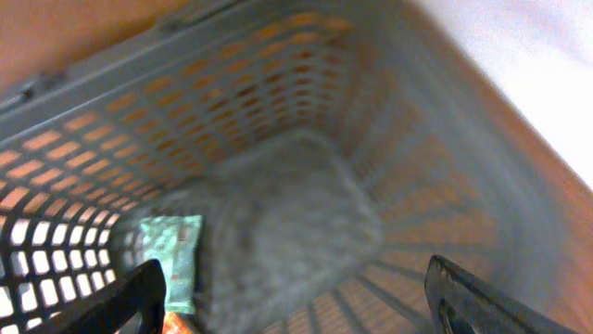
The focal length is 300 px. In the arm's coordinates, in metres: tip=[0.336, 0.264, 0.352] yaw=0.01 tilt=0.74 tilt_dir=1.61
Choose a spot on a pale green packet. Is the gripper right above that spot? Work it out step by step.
Pale green packet: pixel (171, 232)
Spot straight below the gripper: (301, 260)
Gap right in the image ≈ -0.186 m
Gap up in the image ≈ 0.037 m
Image right, in the arm's axes = (cos(yaw), sin(yaw)) = (cos(0.01), sin(0.01)) = (1.000, 0.010)
Image up, in the arm's axes = (-sin(yaw), cos(yaw)) = (-0.010, 1.000)
Move = gap right × image right + gap up × image up = -0.186 × (1.000, 0.010) + 0.037 × (-0.010, 1.000) = (-0.186, 0.035) m
New position = tip + move = (0.336, 0.264) + (-0.186, 0.035) = (0.150, 0.299) m
Length of the move = √((-0.186)² + 0.035²) = 0.189 m
Lined up (within 0.02 m)? 0.189 ≥ 0.02, so no
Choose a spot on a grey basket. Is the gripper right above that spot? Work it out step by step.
Grey basket: pixel (297, 97)
Spot straight below the gripper: (301, 260)
Gap right in the image ≈ -0.006 m
Gap up in the image ≈ 0.199 m
Image right, in the arm's axes = (cos(yaw), sin(yaw)) = (cos(0.01), sin(0.01)) = (1.000, 0.010)
Image up, in the arm's axes = (-sin(yaw), cos(yaw)) = (-0.010, 1.000)
Move = gap right × image right + gap up × image up = -0.006 × (1.000, 0.010) + 0.199 × (-0.010, 1.000) = (-0.008, 0.199) m
New position = tip + move = (0.336, 0.264) + (-0.008, 0.199) = (0.328, 0.463) m
Length of the move = √((-0.008)² + 0.199²) = 0.199 m
Lined up (within 0.02 m)? 0.199 ≥ 0.02, so no
